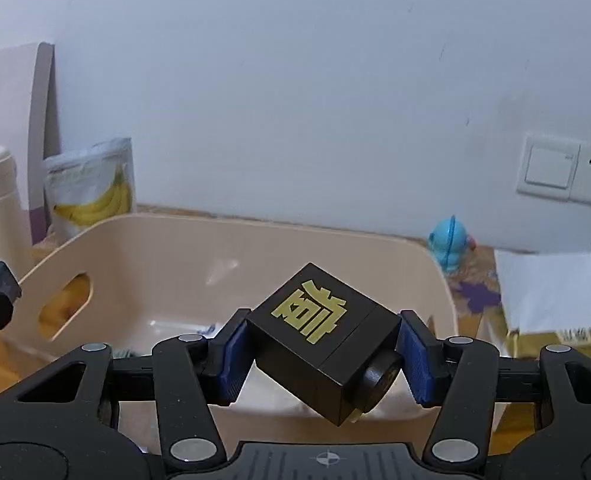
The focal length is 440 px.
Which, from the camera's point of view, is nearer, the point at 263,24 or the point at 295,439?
the point at 295,439

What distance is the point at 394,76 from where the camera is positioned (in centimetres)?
56.3

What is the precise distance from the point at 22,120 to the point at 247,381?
24.13 inches

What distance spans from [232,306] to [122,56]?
47.6 cm

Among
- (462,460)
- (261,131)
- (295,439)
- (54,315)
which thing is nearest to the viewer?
(462,460)

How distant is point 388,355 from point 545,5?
0.581m

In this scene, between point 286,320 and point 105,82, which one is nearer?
point 286,320

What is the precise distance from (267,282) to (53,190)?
293 mm

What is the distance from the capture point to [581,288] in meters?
0.342

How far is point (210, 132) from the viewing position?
2.161 feet

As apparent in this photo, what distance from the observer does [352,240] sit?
36.9 cm

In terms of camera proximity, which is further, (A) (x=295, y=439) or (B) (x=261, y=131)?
(B) (x=261, y=131)

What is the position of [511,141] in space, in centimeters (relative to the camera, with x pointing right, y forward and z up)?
(30.3, 55.9, 13.7)

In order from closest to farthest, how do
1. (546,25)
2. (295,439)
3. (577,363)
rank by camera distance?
(577,363) < (295,439) < (546,25)

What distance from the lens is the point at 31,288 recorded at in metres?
0.288

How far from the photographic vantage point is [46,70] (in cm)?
65.7

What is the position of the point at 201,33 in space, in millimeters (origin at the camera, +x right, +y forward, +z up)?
(-144, 596, 303)

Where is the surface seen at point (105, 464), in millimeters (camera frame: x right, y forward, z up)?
(-27, 53, -32)

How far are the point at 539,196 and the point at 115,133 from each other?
68.7cm

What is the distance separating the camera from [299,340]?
4.74 inches

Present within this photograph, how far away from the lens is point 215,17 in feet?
1.908

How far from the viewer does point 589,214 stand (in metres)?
0.569

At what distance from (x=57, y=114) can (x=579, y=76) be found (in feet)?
2.835
